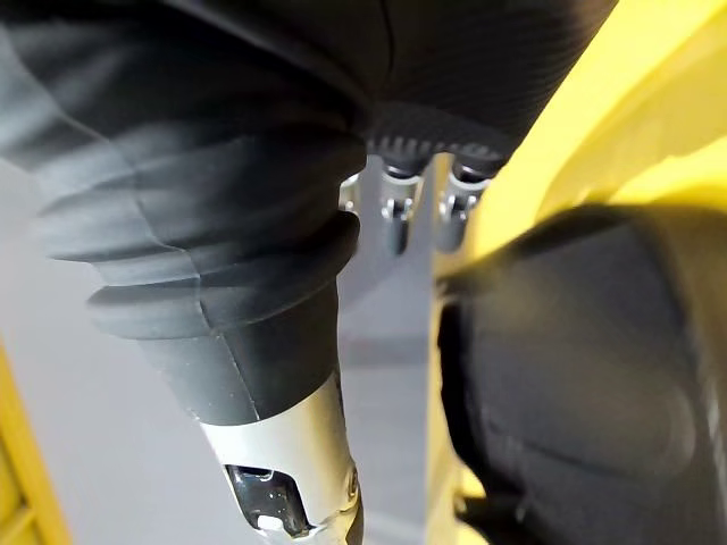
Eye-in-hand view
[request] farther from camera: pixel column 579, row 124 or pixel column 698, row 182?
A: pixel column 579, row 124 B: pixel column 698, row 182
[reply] A: pixel column 579, row 124
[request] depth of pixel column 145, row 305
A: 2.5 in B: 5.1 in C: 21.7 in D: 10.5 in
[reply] A: 2.5 in
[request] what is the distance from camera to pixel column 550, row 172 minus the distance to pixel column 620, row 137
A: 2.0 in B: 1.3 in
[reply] B: 1.3 in
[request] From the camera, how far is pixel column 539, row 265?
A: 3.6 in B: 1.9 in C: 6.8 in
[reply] C: 6.8 in
